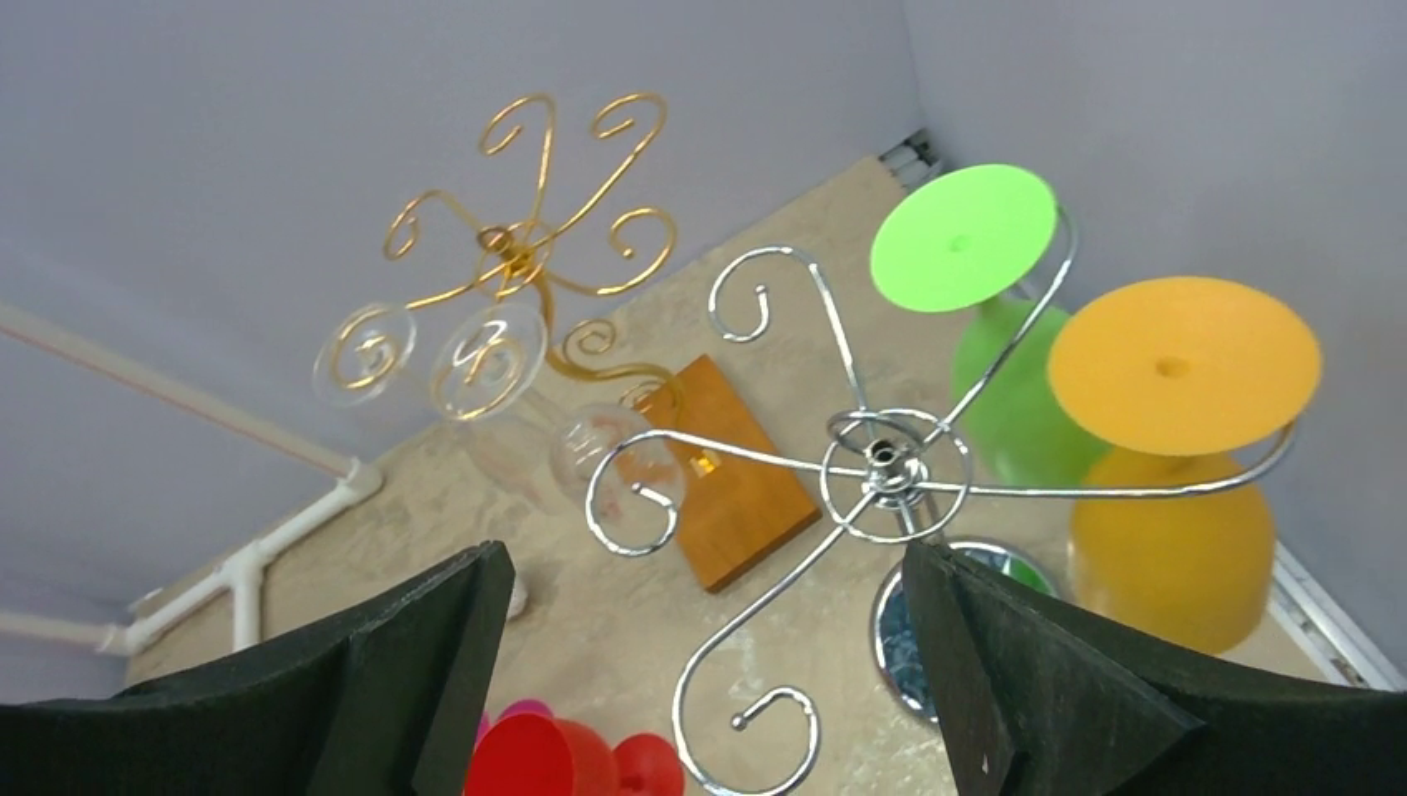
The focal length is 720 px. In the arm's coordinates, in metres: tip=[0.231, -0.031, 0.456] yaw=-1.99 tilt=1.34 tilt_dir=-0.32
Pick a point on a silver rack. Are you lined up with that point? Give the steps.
Silver rack: pixel (896, 446)
Where the gripper would land if lowered vertically: (970, 726)
Gap right in the image ≈ 0.024 m, ignoring height (the point only appears left of the landing spot because of the viewpoint)
Gap up in the image ≈ 0.066 m
Image right, in the arm's axes = (cos(yaw), sin(yaw)) = (cos(-1.99), sin(-1.99)) = (-0.407, -0.913)
Image up, in the arm's axes = (-sin(yaw), cos(yaw)) = (0.913, -0.407)
Move = gap right * image right + gap up * image up = 0.024 * (-0.407, -0.913) + 0.066 * (0.913, -0.407) = (0.050, -0.049) m
Goal = tip + move = (0.231, -0.031) + (0.050, -0.049) = (0.281, -0.080) m
Distance to move = sqrt(0.050^2 + (-0.049)^2) = 0.070 m
Lined up (within 0.02 m)? 0.070 >= 0.02, so no
